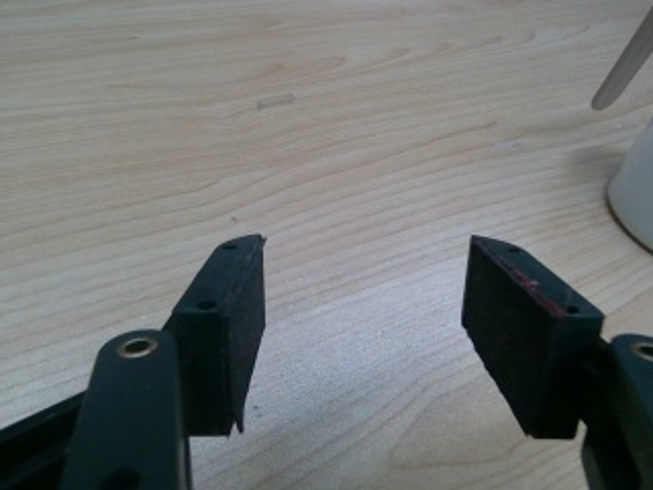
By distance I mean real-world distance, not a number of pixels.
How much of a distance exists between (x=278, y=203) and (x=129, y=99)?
0.109 meters

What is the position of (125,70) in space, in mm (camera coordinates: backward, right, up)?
(-248, -113, 99)

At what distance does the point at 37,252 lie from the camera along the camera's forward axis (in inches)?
6.19

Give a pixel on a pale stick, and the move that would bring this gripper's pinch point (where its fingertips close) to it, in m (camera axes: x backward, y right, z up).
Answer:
(635, 52), offset (-0.078, 0.125, 0.091)

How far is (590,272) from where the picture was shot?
17.6 cm

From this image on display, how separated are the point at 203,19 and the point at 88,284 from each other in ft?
0.751

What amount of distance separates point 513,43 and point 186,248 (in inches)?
11.41

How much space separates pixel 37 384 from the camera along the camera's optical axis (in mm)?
126

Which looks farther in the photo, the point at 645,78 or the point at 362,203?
the point at 645,78

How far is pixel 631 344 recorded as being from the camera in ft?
0.217

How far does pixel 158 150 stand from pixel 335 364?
5.13 inches

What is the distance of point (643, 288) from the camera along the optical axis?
6.79 inches

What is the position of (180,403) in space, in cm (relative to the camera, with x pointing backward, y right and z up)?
(-5.6, -1.9, -2.0)

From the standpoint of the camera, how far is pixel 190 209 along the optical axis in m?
0.179

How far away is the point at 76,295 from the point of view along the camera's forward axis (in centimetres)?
14.7

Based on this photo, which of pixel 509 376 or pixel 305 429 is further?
pixel 305 429

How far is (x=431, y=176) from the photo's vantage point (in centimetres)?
20.8

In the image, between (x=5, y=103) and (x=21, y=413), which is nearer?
(x=21, y=413)
